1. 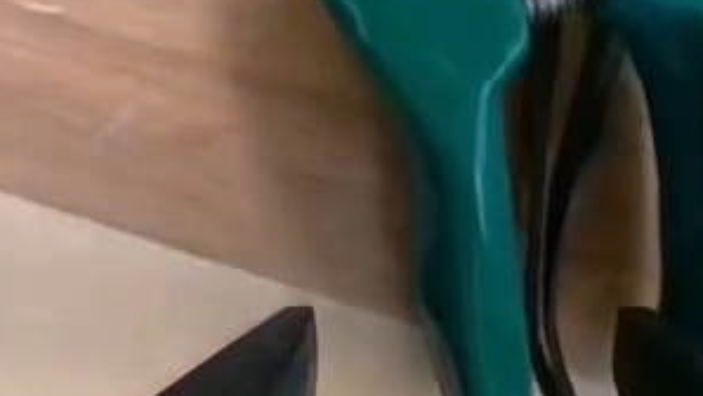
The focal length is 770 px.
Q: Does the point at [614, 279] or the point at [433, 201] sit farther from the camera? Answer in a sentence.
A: The point at [614, 279], it's more distant.
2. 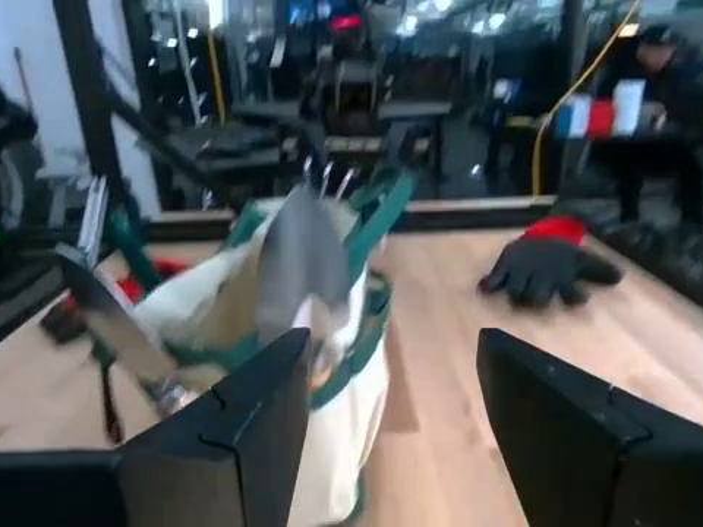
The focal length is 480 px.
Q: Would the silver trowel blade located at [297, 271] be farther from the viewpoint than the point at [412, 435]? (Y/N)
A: N.
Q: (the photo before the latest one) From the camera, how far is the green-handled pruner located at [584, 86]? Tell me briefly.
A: Looks like 9.7 cm.
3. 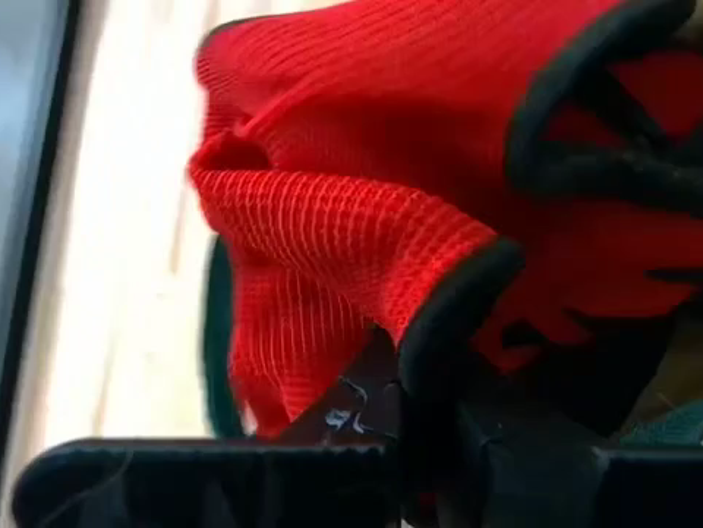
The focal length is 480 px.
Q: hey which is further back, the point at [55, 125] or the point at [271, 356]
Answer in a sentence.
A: The point at [55, 125] lies farther out.
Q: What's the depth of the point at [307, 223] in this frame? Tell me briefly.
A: About 9.7 cm from the camera.
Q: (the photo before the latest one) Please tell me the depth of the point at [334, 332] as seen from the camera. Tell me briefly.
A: 21.8 cm, roughly.
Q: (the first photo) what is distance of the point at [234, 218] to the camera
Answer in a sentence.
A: It's 10.5 cm away.
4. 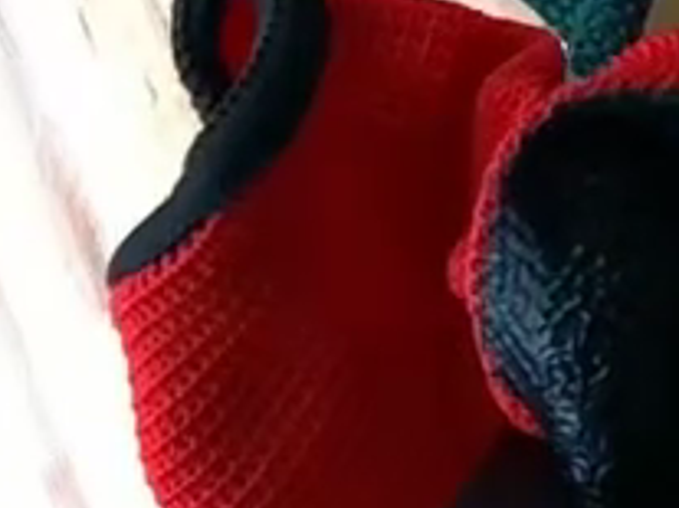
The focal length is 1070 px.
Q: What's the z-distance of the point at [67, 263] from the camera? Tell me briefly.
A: About 35.3 cm from the camera.
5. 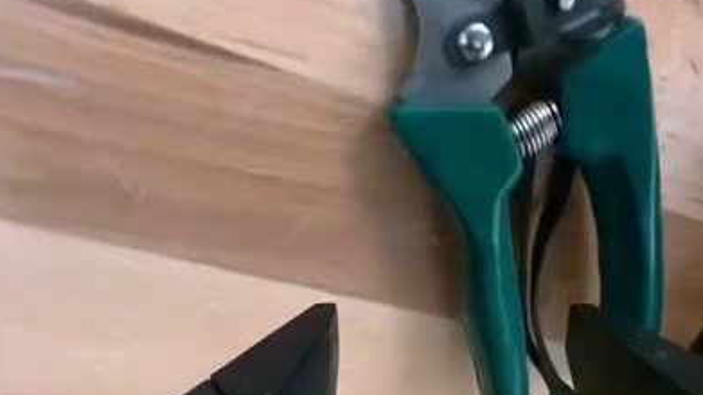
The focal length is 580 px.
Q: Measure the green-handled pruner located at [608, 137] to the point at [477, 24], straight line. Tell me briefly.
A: ~3.5 cm
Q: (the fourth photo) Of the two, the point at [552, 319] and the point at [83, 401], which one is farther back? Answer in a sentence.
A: That would be the point at [83, 401].
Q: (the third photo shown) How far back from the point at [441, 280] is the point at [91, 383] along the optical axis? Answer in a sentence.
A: My estimate is 30.3 cm.
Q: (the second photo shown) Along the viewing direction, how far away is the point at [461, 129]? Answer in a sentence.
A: It's 382.7 cm away.
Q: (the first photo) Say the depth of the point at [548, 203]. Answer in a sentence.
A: The depth is 10.5 cm.
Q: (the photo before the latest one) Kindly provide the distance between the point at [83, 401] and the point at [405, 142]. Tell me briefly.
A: Around 25.6 cm.
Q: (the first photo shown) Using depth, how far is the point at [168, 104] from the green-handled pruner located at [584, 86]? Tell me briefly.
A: 5.2 cm or so.
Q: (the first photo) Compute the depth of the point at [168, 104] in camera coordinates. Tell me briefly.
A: Somewhere near 9.6 cm.
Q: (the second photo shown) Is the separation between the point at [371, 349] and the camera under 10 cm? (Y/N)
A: N.
